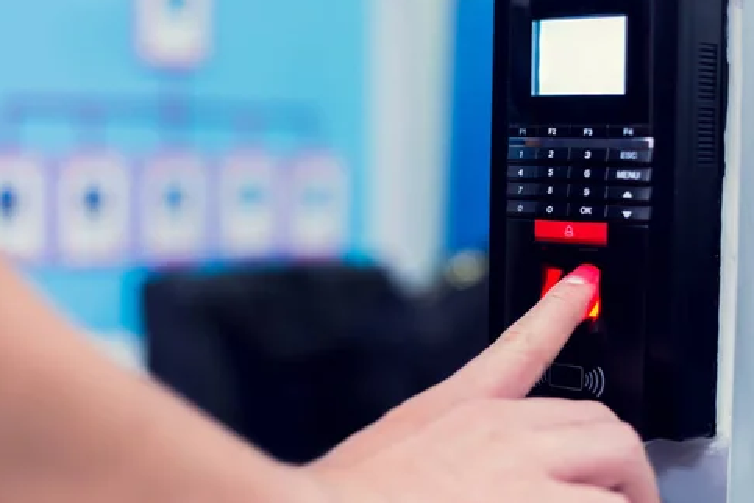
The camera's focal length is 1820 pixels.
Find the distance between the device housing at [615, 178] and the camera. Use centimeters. 69.3 cm
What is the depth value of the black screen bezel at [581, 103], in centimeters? 70.2 cm
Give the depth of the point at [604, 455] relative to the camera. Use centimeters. 62.1 cm
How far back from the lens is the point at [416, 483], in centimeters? 58.7 cm
